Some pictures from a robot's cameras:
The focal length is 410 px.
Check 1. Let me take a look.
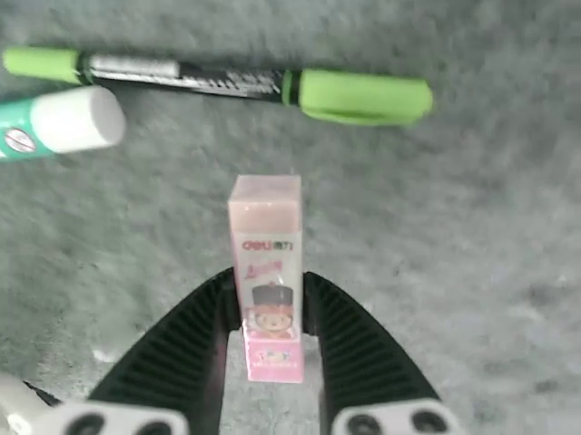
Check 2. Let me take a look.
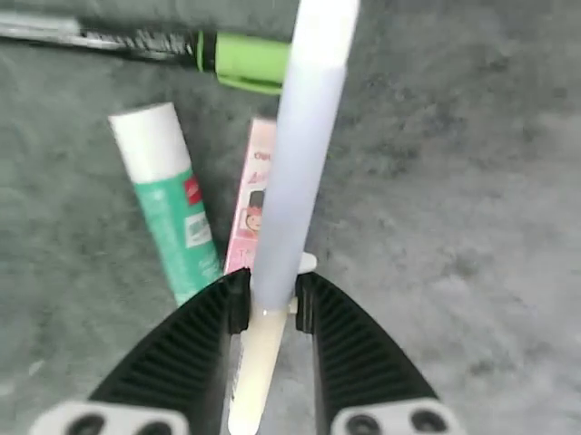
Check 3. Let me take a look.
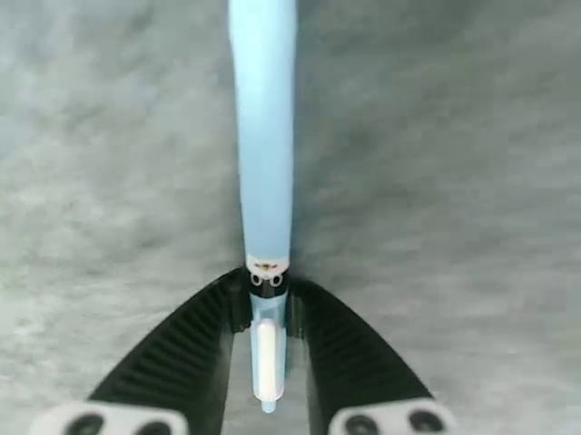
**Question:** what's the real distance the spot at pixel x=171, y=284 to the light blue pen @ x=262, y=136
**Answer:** It's about 6.5 centimeters.

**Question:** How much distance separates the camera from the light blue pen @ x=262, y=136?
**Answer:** It's about 8.5 centimeters away.

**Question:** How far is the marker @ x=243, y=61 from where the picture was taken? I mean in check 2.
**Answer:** About 12.9 centimeters.

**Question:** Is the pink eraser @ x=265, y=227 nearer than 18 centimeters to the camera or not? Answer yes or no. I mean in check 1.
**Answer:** yes

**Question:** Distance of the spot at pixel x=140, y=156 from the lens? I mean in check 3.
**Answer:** 10.0 centimeters.

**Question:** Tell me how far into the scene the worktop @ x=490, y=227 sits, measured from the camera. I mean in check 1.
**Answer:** 15.9 centimeters.

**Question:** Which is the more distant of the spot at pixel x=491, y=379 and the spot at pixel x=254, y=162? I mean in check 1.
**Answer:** The spot at pixel x=491, y=379 is the more distant one.

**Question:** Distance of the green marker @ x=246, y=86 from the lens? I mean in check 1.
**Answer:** About 13.1 centimeters from the camera.

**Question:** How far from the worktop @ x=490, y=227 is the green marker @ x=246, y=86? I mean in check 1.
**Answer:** The distance is about 10.5 centimeters.

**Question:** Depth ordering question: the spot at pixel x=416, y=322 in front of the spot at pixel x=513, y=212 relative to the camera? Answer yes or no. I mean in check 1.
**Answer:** no

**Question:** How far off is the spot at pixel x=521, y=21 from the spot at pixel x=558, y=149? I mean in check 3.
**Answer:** Straight line: 3.0 centimeters.

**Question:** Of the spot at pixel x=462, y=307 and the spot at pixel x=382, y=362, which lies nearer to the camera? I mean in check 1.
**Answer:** The spot at pixel x=382, y=362 is the nearer one.

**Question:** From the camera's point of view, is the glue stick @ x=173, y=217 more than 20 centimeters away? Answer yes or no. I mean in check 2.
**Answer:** no

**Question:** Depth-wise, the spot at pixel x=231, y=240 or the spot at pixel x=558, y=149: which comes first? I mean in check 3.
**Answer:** The spot at pixel x=558, y=149 sits closer.

